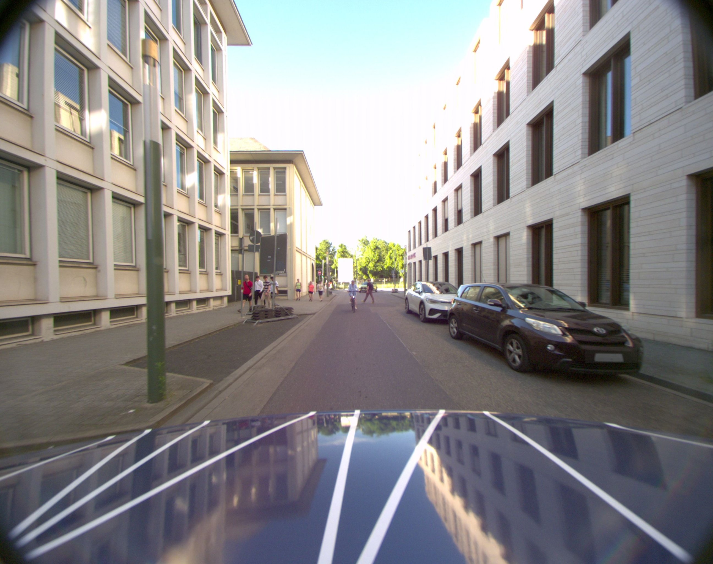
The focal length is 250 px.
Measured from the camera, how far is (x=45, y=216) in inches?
216

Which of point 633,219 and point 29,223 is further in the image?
point 633,219

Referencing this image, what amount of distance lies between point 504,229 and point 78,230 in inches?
590

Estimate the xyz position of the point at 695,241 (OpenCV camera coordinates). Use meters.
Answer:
(7.03, -0.89, 5.22)

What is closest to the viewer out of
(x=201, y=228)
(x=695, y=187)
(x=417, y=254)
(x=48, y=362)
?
(x=48, y=362)

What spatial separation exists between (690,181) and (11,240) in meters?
14.5

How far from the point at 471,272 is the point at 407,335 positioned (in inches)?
359

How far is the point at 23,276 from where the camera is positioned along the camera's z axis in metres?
5.32

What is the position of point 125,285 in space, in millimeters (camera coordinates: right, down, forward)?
(-7143, 31, 7697)

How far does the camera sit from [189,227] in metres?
10.6

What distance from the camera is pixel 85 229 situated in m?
6.60

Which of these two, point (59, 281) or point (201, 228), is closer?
point (59, 281)

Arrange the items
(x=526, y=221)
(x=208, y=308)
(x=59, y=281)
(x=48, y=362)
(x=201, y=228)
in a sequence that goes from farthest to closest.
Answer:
1. (x=208, y=308)
2. (x=201, y=228)
3. (x=526, y=221)
4. (x=59, y=281)
5. (x=48, y=362)

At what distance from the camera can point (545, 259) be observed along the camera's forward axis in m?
9.77

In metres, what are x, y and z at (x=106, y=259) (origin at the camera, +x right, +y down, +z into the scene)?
(-6.88, -0.70, 6.84)

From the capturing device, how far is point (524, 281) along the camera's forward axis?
10266mm

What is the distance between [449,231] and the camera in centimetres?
1817

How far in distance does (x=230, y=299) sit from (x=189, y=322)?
659cm

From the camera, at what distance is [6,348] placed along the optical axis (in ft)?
16.5

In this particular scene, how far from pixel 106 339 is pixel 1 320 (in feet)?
6.08

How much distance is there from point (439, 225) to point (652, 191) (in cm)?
1474

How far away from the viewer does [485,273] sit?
13279mm
